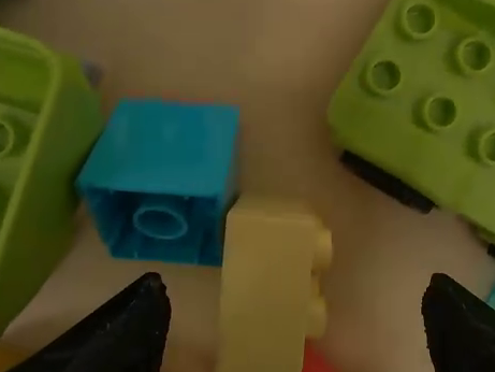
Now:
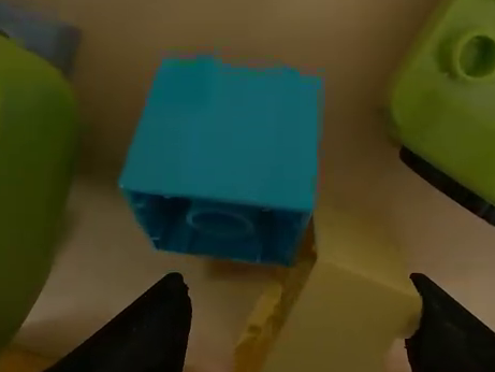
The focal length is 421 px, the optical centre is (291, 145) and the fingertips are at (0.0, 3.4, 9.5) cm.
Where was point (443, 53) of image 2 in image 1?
[361, 75]
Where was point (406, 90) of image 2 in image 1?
[337, 101]
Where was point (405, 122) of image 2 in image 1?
[339, 124]
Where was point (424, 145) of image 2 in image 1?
[351, 141]
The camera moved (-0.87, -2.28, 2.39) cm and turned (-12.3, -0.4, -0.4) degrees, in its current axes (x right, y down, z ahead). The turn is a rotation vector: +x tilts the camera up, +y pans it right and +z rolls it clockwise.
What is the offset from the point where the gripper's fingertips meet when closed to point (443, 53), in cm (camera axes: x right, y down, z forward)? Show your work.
Same point in image 1: (361, 75)
Lens distortion: small
Corrected for the turn = (361, 75) rotated by (12.3, 0.4, 0.4) degrees = (369, -22)
Shift in y = -22 - 53 = -75 px
Pixels from centre = -22 - 145 = -167 px
Depth = (focal length · move down - pixels from centre · move ahead) / shift = (421 · (-2.28) - (-167) · 2.39) / (-75) = (-959.88 - (-399.13)) / (-75) = -560.75 / (-75) = 7.5 cm
Right of the camera = (x - centre x) · depth / focal length = (443 - 291) · 7.5 / 421 = 2.7 cm
Down from the camera = (y - centre y) · depth / focal length = (53 - 145) · 7.5 / 421 = -1.6 cm
From the fingertips = (right, down, depth) - fingertips = (2.7, -1.6, 7.5) - (0.0, 3.4, 9.5) = (2.7, -5.0, -2.0) cm
Would closing now pinch that exact spot? no
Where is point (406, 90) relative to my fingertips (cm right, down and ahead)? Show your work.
Same point in image 1: (337, 101)
Lens distortion: small
Corrected for the turn = (337, 101) rotated by (12.3, 0.4, 0.4) degrees = (343, 6)
Shift in y = 6 - 90 = -84 px
Pixels from centre = 6 - 145 = -139 px
Depth = (focal length · move down - pixels from centre · move ahead) / shift = (421 · (-2.28) - (-139) · 2.39) / (-84) = (-959.88 - (-332.21)) / (-84) = -627.67 / (-84) = 7.5 cm
Right of the camera = (x - centre x) · depth / focal length = (406 - 291) · 7.5 / 421 = 2.0 cm
Down from the camera = (y - centre y) · depth / focal length = (90 - 145) · 7.5 / 421 = -1.0 cm
From the fingertips = (right, down, depth) - fingertips = (2.0, -1.0, 7.5) - (0.0, 3.4, 9.5) = (2.0, -4.4, -2.0) cm
Would closing now pinch that exact spot? no
